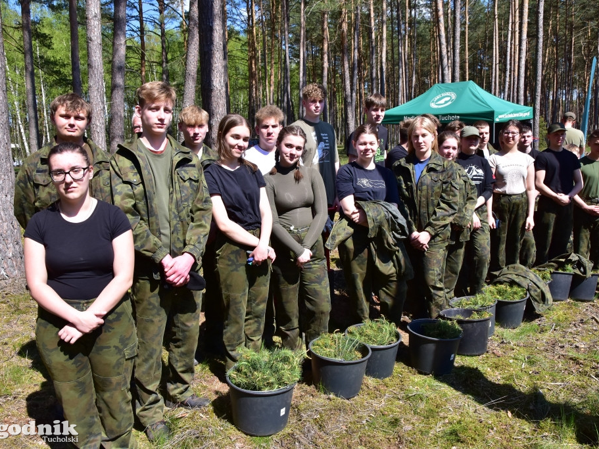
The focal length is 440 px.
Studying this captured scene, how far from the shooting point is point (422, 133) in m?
4.34

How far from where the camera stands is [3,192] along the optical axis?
18.6 feet

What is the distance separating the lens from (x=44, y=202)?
2.90 meters

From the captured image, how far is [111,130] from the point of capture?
408 inches

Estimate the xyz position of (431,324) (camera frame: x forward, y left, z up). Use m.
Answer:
(4.02, -1.19, -0.91)

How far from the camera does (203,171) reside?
329cm

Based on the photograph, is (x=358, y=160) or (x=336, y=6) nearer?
(x=358, y=160)

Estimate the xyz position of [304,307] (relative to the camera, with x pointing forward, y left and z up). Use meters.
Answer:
(3.87, -0.05, -0.73)

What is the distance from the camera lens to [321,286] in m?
3.77

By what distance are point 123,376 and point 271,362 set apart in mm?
962

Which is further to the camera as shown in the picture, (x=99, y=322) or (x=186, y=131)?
(x=186, y=131)

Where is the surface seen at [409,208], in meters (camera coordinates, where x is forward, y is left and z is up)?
(4.52, -1.12, 0.16)

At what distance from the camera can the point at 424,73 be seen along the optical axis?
4061 centimetres

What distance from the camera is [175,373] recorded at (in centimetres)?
327

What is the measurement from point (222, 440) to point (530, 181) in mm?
4752

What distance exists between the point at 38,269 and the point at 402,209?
128 inches

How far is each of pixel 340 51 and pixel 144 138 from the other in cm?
3289

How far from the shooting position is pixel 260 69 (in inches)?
1099

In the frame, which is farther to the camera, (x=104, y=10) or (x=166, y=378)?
(x=104, y=10)

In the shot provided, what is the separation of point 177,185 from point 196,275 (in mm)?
628

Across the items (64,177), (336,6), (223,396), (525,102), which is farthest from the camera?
(525,102)

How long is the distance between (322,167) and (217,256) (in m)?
1.82

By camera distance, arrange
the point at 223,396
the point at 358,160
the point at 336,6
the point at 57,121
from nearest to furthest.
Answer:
the point at 57,121
the point at 223,396
the point at 358,160
the point at 336,6
